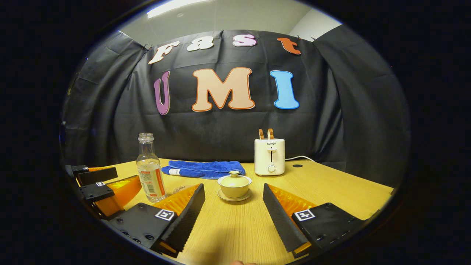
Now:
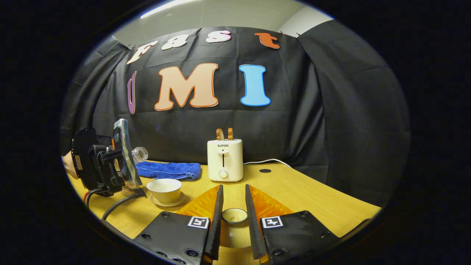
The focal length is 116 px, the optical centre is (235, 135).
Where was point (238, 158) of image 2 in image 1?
[283, 154]
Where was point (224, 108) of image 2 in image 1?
[259, 110]
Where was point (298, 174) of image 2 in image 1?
[326, 167]
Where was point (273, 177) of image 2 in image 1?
[306, 170]
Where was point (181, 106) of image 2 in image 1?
[220, 107]
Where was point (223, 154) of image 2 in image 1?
[271, 151]
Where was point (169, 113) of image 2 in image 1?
[206, 114]
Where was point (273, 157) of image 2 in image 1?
[302, 154]
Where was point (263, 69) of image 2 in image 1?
[291, 75]
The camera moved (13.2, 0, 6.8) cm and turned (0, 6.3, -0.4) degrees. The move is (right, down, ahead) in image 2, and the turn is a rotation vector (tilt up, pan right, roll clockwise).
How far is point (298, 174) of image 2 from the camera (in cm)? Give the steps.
Match in image 1: (326, 167)
Lens distortion: too large to triangulate
Depth ≈ 41.0 cm
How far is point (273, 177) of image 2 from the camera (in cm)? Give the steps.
Match in image 1: (306, 170)
Lens distortion: too large to triangulate
Depth ≈ 42.2 cm
